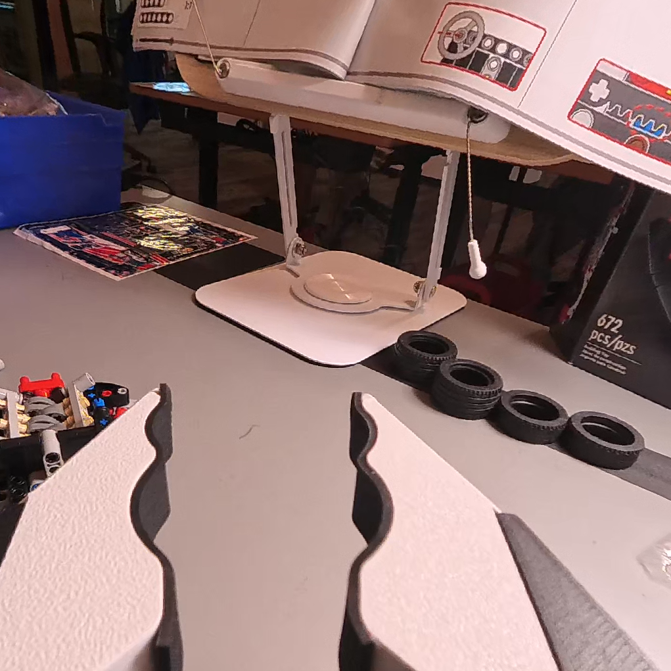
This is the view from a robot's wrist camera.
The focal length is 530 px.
Relative to the camera, the spot at pixel [221, 405] sits at a depth of 32.4 cm.
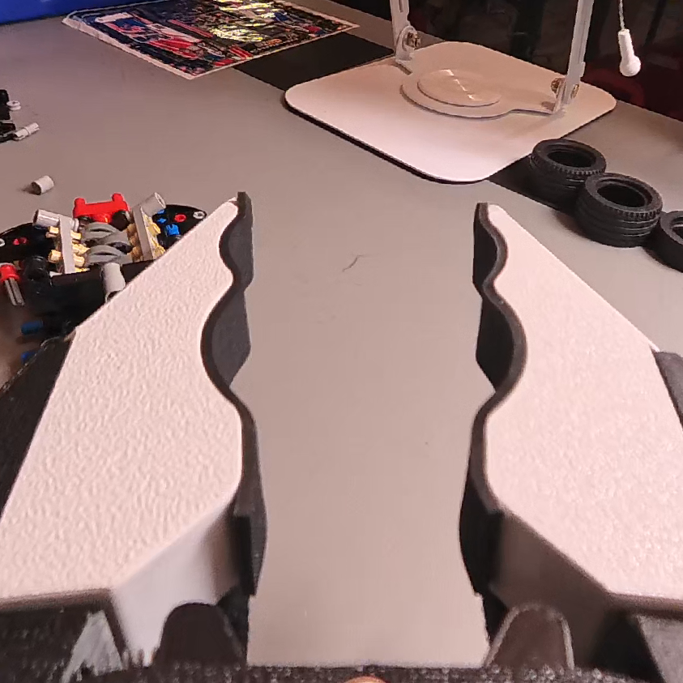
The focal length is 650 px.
Relative to the camera, the spot at pixel [608, 608] sits at a depth of 6.5 cm.
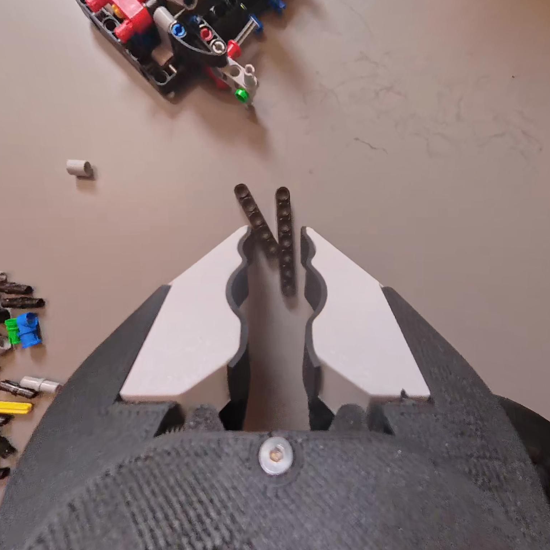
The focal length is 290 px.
Relative to the camera, the spot at pixel [441, 432] sits at a depth of 5.9 cm.
